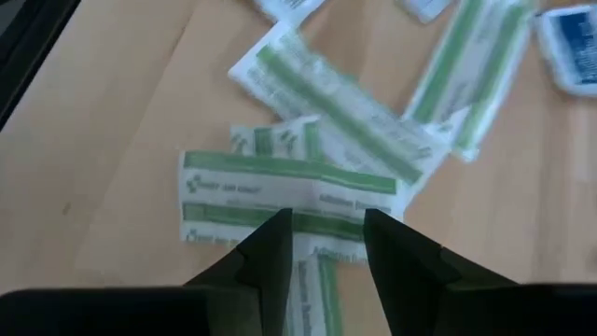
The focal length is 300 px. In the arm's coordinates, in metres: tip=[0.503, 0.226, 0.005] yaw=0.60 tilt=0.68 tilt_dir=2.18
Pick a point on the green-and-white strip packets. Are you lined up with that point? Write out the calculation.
Green-and-white strip packets: at (290, 182)
Where the gripper would land if lowered straight down: (332, 220)
Offset right in the picture ≈ -0.016 m
Offset up in the picture ≈ 0.014 m
Picture right, in the arm's axes = (cos(yaw), sin(yaw)) = (cos(0.60), sin(0.60)) = (0.825, 0.565)
Picture up, in the arm's axes = (-sin(yaw), cos(yaw)) = (-0.565, 0.825)
Move = offset right * picture right + offset up * picture up = -0.016 * (0.825, 0.565) + 0.014 * (-0.565, 0.825) = (-0.021, 0.003) m
Target = tip + move = (0.503, 0.226) + (-0.021, 0.003) = (0.482, 0.229) m
Length of the move = sqrt((-0.021)^2 + 0.003^2) = 0.021 m
Lined up (within 0.02 m)? 0.021 >= 0.02, so no
